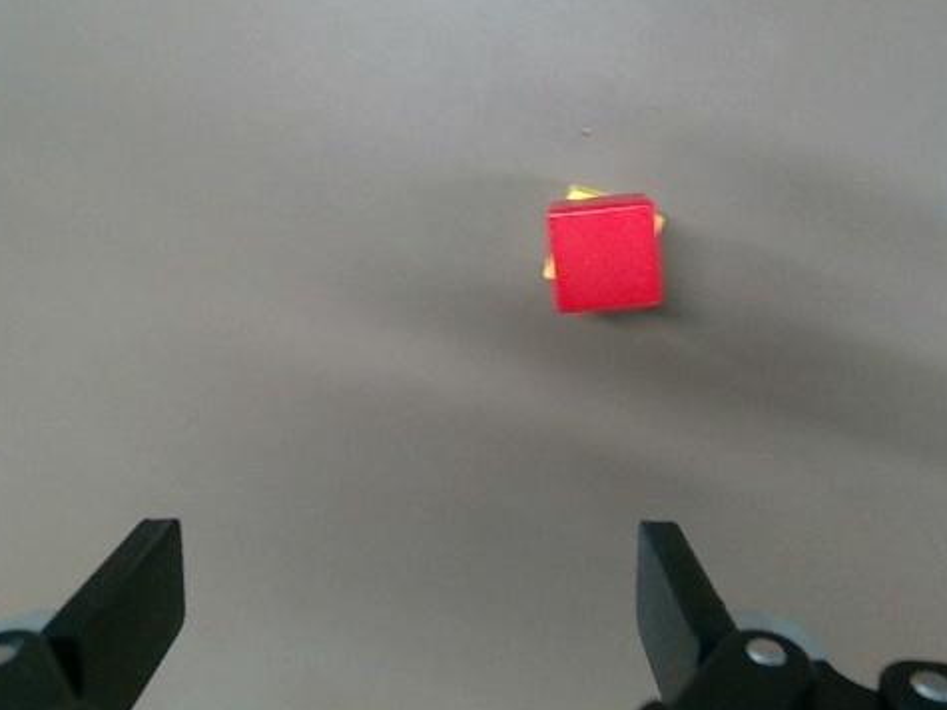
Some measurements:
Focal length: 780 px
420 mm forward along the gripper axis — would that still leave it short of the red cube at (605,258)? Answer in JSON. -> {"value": false}
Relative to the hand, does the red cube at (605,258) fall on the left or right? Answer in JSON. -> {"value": "right"}
